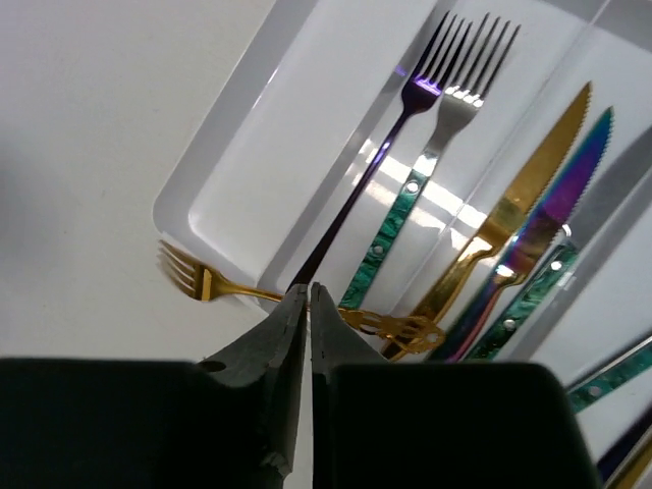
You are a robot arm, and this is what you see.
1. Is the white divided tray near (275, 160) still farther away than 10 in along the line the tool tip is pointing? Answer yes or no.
no
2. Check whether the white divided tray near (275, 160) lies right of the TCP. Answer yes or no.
no
